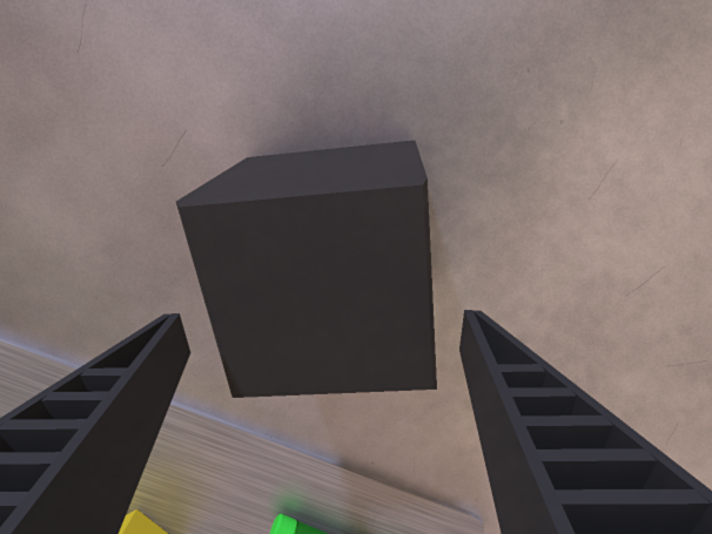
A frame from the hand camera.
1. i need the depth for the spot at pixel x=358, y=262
Around 9.6 cm.
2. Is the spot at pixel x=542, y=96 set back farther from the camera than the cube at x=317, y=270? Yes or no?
Yes.
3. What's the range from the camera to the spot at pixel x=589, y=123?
Around 13.1 cm.
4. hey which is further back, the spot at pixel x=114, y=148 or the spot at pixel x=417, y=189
The spot at pixel x=114, y=148.
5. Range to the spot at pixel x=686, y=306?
Around 15.3 cm.
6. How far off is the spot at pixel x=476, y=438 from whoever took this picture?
Around 18.4 cm.
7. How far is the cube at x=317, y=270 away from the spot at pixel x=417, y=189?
Around 2.8 cm.
